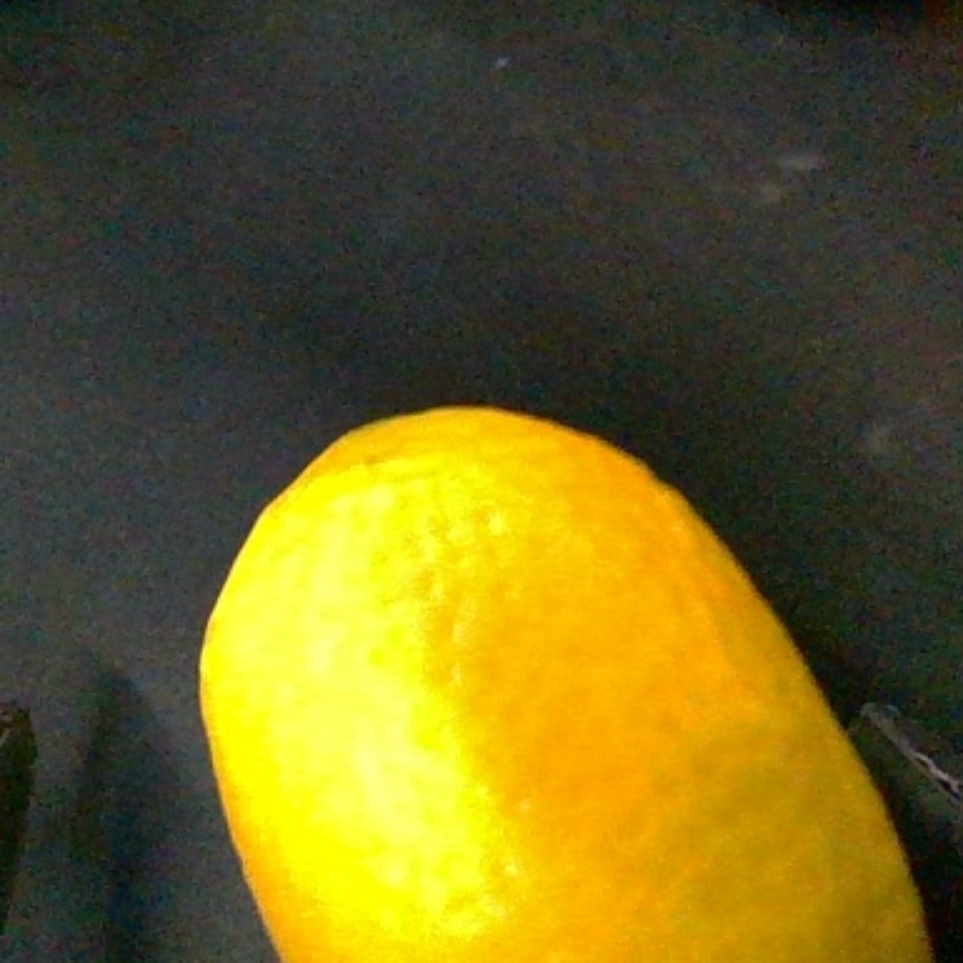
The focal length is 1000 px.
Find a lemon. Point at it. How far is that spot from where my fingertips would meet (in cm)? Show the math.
Where the fingertips would meet: at (428, 741), depth ≈ 10.0 cm
Lemon: at (551, 759), depth ≈ 7.4 cm
Forward = object depth - fingertip depth = 7.4 - 10.0 = -2.6 cm
Right of the fingertips ≈ 0.7 cm
Down from the fingertips ≈ -0.5 cm
Total distance = sqrt(forward^2 + right^2 + down^2) = sqrt((-2.6)^2 + 0.7^2 + (-0.5)^2) = 2.7 cm
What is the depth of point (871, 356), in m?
0.15
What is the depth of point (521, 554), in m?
0.08
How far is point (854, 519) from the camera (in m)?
0.14
